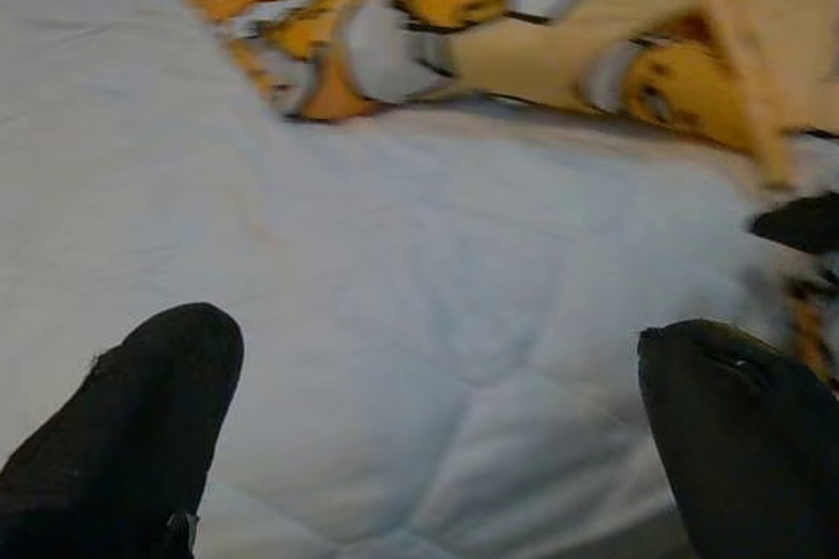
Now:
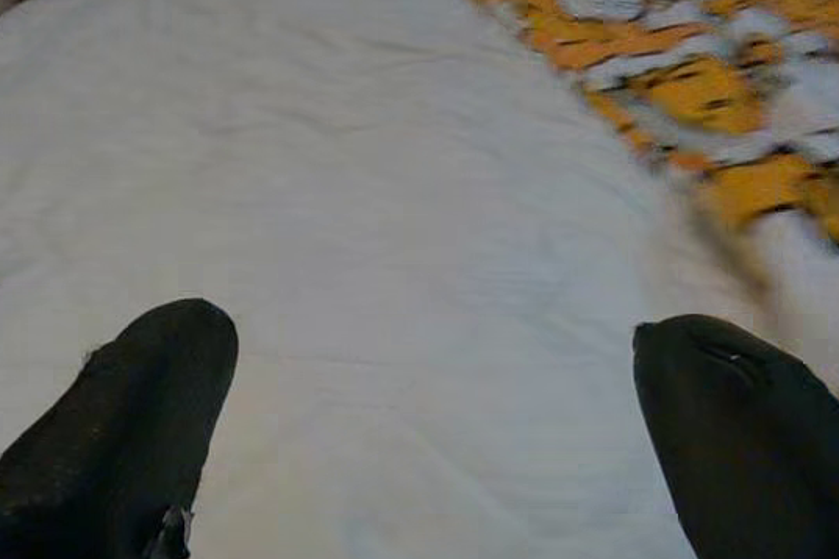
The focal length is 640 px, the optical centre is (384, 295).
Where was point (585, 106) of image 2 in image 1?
[226, 59]
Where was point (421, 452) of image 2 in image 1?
hidden
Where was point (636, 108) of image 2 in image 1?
[266, 54]
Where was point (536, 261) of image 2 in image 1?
[148, 226]
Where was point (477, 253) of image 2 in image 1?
[92, 231]
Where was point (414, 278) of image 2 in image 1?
[27, 269]
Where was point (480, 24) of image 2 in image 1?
out of view
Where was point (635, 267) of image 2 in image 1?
[238, 213]
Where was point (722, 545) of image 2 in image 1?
on the gripper
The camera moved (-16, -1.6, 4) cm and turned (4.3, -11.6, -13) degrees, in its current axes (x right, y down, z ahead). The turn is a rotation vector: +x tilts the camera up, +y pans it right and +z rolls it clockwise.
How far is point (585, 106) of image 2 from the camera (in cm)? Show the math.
Same point in image 1: (226, 59)
Lens distortion: small
Without the rotation = (226, 59) rotated by (-4.3, 11.6, 13) degrees = (409, 102)
Shift in x = 409 - 585 = -176 px
Pixels from centre = 409 - 384 = 25 px
Depth = (focal length × move right - pixels from centre × move ahead) / shift = (640 × (-16) - 25 × 4) / (-176) = (-10240 - 100) / (-176) = -10340 / (-176) = 58.8 cm
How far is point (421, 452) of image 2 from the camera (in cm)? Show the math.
Same point in image 1: hidden, so can't triangulate
Estimated depth ≈ 31.7 cm
